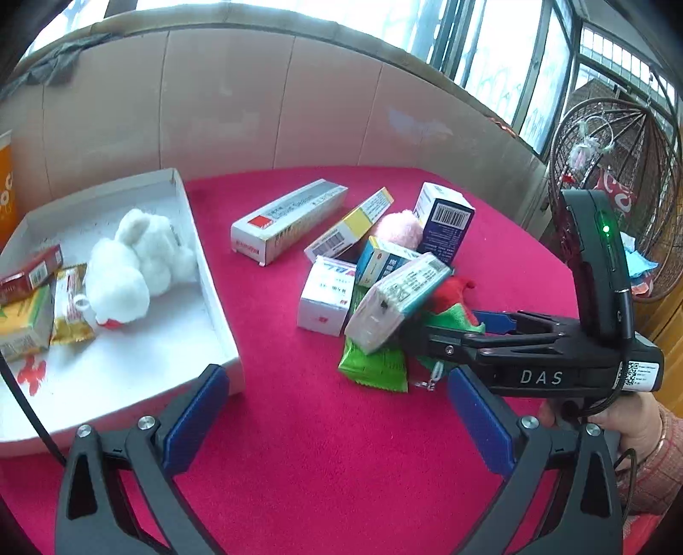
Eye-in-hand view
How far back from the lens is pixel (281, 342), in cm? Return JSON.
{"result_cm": 17.8}
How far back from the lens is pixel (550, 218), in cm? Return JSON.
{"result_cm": 149.1}
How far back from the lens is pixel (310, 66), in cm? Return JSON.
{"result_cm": 31.7}
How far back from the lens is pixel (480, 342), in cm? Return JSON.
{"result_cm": 11.4}
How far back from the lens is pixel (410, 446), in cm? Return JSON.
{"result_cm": 13.6}
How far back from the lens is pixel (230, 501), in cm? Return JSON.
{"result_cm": 9.4}
